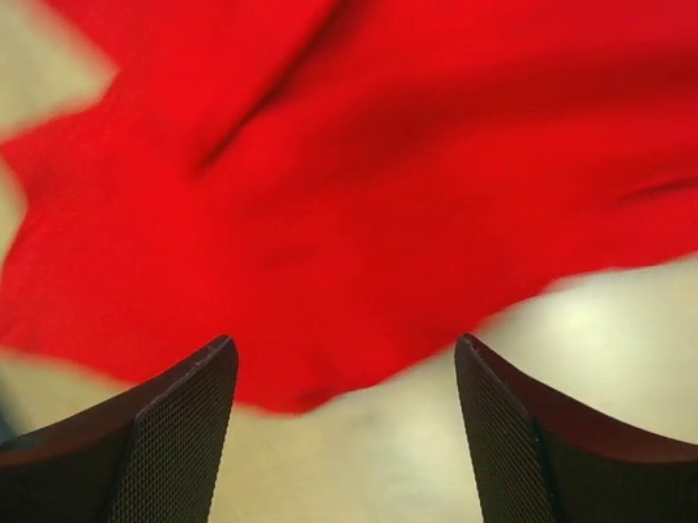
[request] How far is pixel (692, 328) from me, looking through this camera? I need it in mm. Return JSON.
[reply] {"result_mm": 217}
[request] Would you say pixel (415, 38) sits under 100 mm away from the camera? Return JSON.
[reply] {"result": false}
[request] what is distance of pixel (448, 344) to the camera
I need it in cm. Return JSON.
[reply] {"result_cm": 23.7}
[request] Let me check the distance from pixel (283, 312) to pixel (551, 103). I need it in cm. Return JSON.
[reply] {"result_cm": 15.4}
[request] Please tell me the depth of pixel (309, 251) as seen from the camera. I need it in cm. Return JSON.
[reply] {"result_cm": 24.6}
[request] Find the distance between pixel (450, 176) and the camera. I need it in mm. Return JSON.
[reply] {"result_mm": 230}
